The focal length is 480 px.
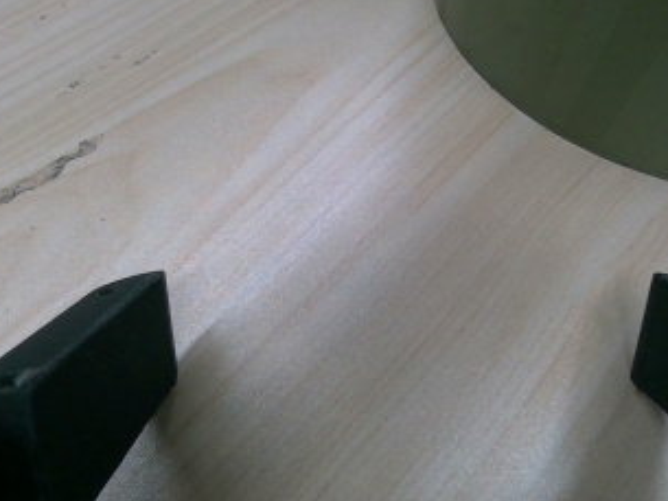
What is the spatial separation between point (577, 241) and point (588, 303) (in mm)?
15

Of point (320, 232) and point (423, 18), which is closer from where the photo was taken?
point (320, 232)

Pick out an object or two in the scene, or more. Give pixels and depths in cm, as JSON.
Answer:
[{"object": "bucket wall", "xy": [653, 82], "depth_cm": 9.6}]

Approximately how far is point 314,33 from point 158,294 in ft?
0.322

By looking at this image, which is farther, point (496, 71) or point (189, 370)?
point (496, 71)

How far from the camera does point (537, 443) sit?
8.8 centimetres

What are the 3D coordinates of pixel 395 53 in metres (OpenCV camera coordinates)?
(0.018, -0.057, 0.138)

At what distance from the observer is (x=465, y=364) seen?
9.6 centimetres

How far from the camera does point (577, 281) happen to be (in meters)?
0.103

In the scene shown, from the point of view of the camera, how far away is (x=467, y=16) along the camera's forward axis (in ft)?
0.419

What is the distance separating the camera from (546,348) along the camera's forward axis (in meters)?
0.096

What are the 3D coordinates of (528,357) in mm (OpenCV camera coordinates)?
(40, 22, 96)

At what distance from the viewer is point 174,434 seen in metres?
0.093

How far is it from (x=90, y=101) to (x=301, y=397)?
0.100 m

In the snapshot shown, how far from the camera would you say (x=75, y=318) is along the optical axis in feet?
0.226

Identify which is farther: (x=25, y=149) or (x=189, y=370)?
(x=25, y=149)

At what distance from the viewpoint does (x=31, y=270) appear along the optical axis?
11.1 cm

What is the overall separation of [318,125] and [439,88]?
35 mm
